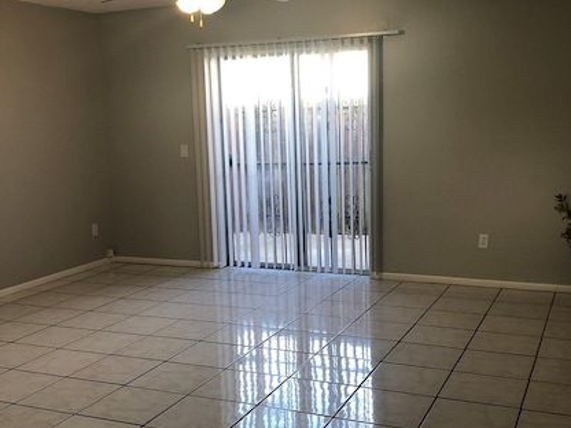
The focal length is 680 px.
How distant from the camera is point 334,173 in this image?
19.0 ft

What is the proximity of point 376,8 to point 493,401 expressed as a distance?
3.41 m

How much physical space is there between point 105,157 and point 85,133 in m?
0.33

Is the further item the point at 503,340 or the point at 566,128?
the point at 566,128

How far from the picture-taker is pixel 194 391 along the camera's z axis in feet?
11.3

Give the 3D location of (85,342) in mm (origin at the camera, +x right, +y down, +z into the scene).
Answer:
(-1274, 819, 4313)

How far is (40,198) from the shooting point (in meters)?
5.91

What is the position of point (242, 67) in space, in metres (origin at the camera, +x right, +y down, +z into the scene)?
(-0.38, -1.29, 6.07)

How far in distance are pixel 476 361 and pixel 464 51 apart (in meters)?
2.57

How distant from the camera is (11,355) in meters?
4.09

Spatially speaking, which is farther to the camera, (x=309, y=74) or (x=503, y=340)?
(x=309, y=74)

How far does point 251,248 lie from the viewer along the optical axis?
6251mm

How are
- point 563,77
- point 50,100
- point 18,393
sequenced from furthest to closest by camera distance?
point 50,100 > point 563,77 > point 18,393

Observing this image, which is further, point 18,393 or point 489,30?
point 489,30

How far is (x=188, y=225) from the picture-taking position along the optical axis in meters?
6.45

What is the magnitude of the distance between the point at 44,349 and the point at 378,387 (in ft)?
6.95

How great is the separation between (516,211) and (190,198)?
293 cm

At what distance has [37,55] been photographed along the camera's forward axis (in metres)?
5.89

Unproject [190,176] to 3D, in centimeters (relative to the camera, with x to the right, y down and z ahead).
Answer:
(-89, -35, 638)

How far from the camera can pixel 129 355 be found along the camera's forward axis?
4.02 metres

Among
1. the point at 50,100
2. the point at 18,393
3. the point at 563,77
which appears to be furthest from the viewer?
the point at 50,100

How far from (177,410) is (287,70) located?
3.48m

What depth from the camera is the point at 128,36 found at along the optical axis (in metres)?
6.44
